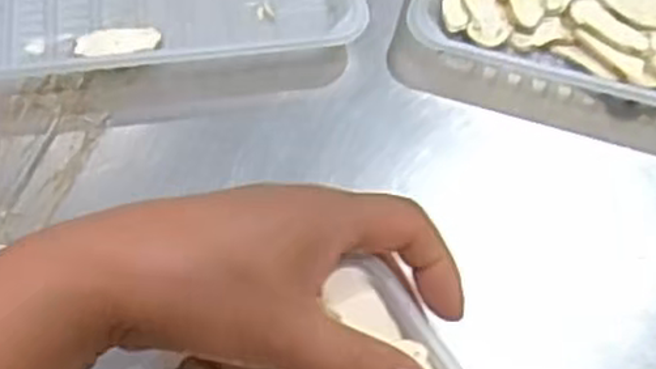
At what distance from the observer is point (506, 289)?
0.411 metres

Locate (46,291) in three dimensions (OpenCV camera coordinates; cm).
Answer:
(-8.8, 3.4, 26.4)

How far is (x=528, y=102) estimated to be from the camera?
463 millimetres

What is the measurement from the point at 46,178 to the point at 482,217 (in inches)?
8.38

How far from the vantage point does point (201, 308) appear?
285mm

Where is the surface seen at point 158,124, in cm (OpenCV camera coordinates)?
(-8.8, -3.1, 44.3)

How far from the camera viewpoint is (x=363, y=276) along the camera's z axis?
356 mm

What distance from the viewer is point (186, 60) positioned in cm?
46.0

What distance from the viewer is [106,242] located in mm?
279

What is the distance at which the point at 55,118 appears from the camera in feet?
1.448

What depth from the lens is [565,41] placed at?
475 mm

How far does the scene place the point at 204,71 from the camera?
0.459 metres

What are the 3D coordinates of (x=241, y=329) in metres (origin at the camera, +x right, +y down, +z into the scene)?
(-0.030, 0.048, 0.291)

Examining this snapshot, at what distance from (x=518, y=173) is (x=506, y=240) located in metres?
0.036

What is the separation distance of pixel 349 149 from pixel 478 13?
10.3 cm

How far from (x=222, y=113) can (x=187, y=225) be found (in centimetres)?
16.7

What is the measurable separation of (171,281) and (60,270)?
0.036 m
